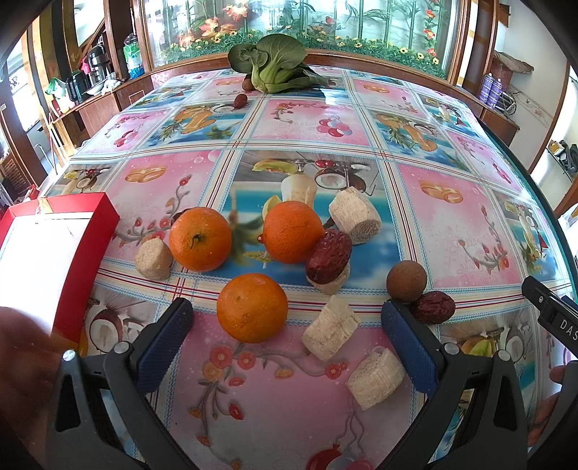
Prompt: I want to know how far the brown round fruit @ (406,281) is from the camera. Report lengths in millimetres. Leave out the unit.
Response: 103

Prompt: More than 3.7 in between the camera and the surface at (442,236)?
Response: yes

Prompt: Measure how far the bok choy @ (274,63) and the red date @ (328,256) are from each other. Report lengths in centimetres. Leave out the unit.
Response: 32

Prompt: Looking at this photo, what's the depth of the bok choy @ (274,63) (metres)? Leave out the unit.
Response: 0.26

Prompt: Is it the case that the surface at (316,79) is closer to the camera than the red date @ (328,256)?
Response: no

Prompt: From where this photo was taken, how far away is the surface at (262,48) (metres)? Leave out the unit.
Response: 0.25

